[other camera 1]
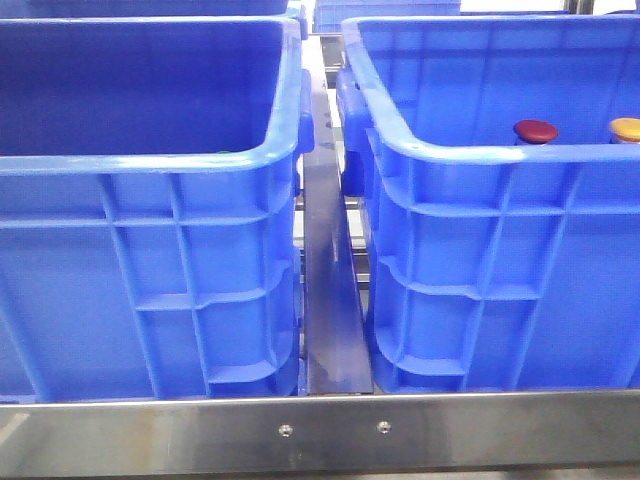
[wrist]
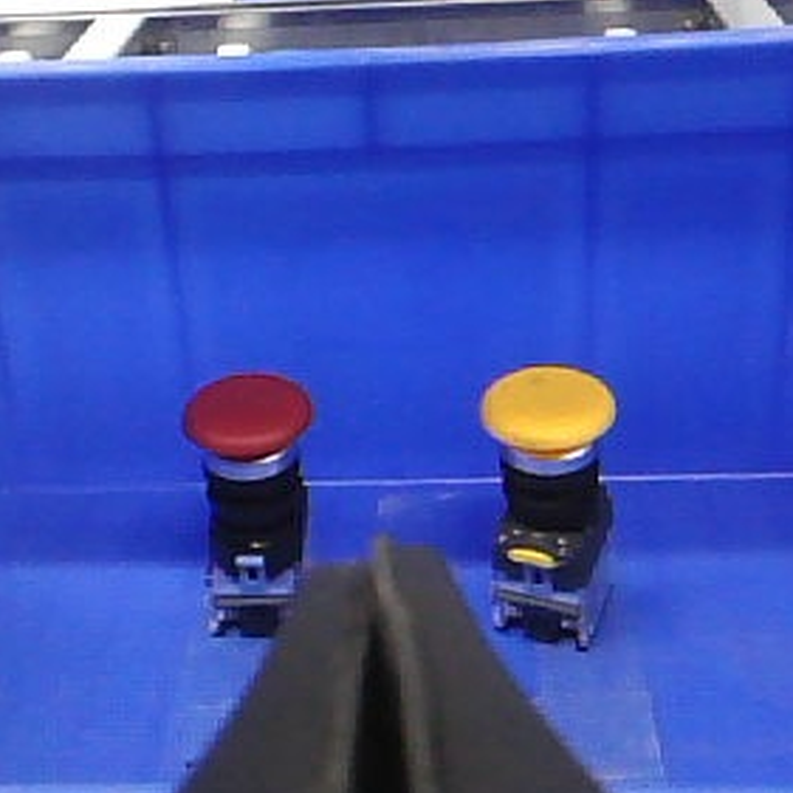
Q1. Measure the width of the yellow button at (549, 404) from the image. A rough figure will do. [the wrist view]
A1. 4 cm

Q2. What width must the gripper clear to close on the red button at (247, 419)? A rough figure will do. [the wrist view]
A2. 4 cm

